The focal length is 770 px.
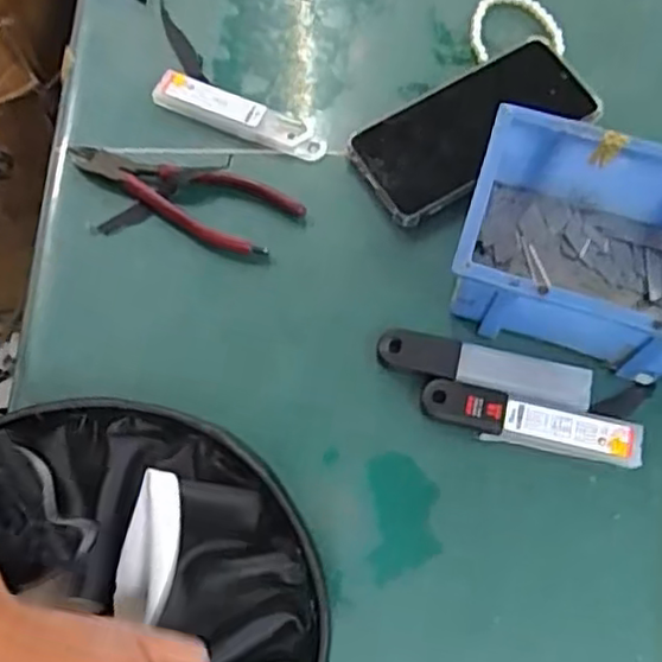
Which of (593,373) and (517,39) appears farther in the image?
(517,39)

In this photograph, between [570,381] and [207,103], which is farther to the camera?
[207,103]

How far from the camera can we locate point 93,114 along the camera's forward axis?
21.32 inches

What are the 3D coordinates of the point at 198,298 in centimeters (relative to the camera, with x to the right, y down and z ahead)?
(-8.7, -2.1, 50.4)

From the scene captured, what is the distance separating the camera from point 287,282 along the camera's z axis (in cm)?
50.6

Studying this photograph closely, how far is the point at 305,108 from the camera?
0.554 metres

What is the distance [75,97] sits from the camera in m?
0.549

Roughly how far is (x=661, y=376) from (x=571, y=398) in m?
0.062

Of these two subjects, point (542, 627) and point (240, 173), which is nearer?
point (542, 627)

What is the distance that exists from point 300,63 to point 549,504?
357 mm

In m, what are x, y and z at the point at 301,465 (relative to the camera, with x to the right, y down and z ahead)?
(-0.017, 0.081, 0.460)

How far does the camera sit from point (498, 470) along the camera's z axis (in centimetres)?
45.7

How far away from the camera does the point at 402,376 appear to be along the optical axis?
474mm

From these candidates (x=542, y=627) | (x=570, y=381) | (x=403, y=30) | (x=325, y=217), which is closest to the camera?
(x=542, y=627)

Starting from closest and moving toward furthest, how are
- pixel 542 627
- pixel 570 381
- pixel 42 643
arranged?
pixel 42 643 → pixel 542 627 → pixel 570 381

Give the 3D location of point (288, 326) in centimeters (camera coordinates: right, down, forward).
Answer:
(-2.7, -0.3, 49.3)

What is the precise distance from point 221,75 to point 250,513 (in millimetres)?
328

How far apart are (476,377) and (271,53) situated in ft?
0.953

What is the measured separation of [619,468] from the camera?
0.456 m

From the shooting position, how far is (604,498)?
449 mm

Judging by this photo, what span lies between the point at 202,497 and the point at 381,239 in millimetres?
223

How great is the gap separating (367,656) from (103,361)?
9.40 inches

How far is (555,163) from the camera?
1.593 feet
